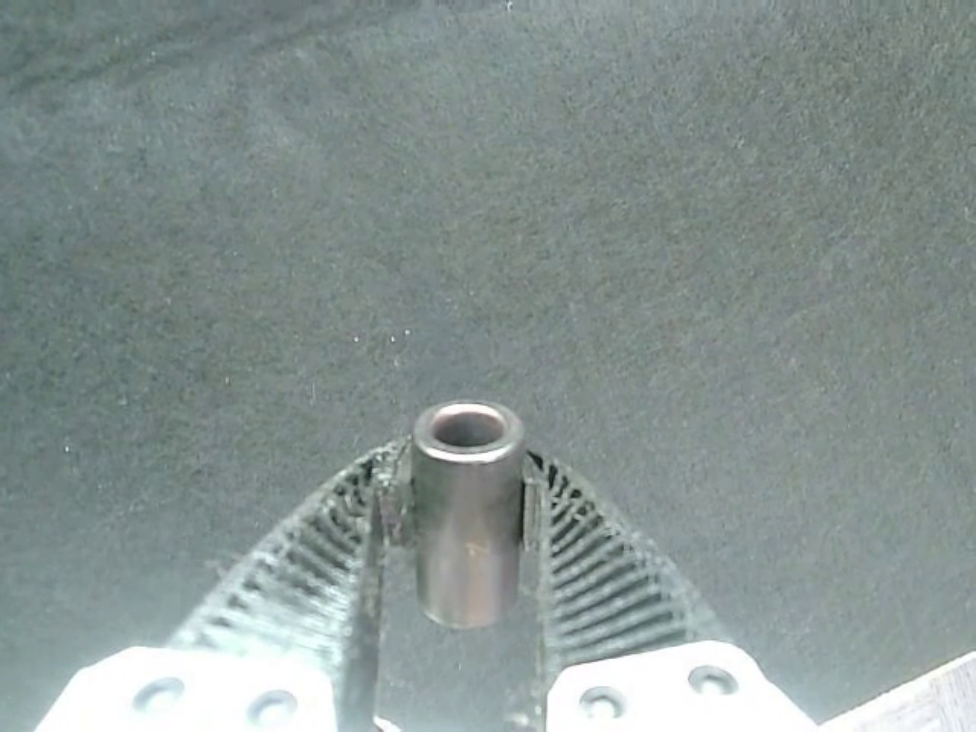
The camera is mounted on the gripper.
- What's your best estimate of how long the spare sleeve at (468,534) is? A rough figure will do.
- About 4 cm, I think.
